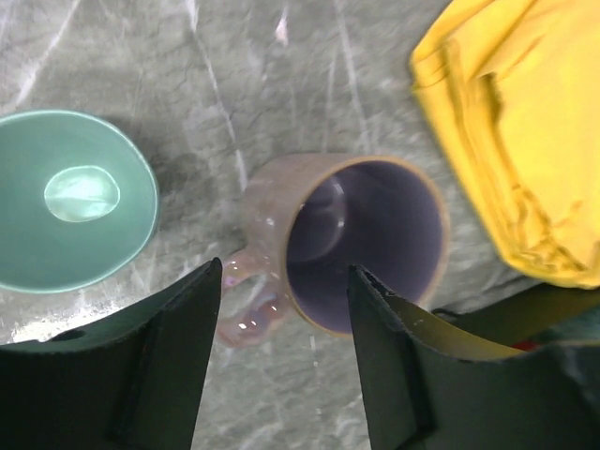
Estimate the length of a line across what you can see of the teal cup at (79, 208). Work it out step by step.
Physical size ≈ 8.5 cm
Edges: (79, 112), (79, 288)
Size in the image = 288 - 112 = 176 px
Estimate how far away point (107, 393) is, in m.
0.06
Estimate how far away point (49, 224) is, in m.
0.21
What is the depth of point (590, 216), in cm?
33.0
